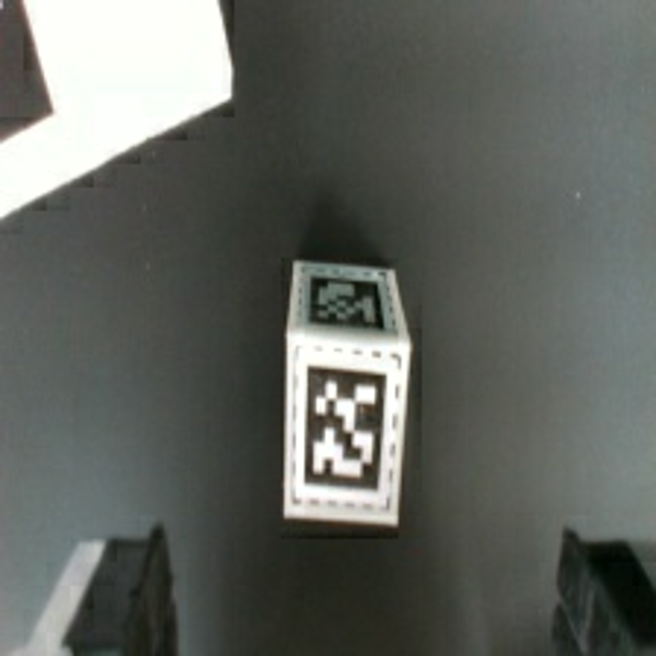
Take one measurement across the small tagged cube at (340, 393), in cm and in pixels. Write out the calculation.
Actual size ≈ 2.9 cm
Opposite edges: (289, 392), (406, 395)
Apparent size = √((406 - 289)² + (395 - 392)²) = 117 px
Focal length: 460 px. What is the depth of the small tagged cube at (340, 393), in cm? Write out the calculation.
Depth = focal length × actual size / apparent size = 460 × 2.9 / 117 = 11.4 cm
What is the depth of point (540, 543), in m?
0.165
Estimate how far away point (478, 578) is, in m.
0.167
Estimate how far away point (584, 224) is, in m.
0.141
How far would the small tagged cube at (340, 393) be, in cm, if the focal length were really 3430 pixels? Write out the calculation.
Depth = focal length × actual size / apparent size = 3430 × 2.9 / 117 = 85.0 cm
